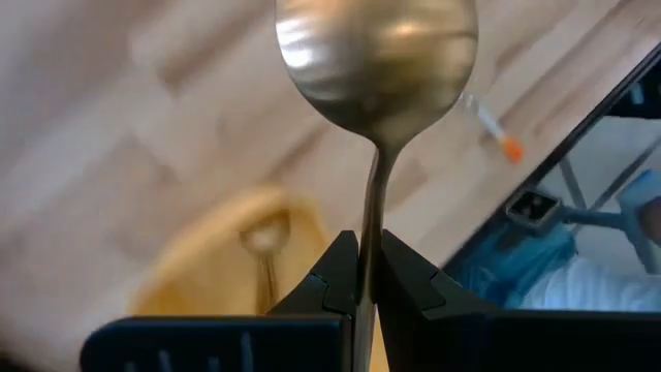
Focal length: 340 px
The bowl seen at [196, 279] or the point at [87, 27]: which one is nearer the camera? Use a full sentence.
In this photo, of the bowl seen at [196, 279] and the point at [87, 27], the one closer to the camera is the point at [87, 27].
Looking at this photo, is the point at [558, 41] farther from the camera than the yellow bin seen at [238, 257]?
yep
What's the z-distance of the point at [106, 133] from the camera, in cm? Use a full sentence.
Measured from the camera, the point at [106, 133] is 23.3 cm away.
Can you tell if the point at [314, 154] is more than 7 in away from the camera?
yep
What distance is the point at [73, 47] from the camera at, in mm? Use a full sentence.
The depth of the point at [73, 47] is 214 mm.
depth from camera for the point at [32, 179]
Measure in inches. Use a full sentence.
From where the picture was taken, the point at [32, 179] is about 8.8 in away.
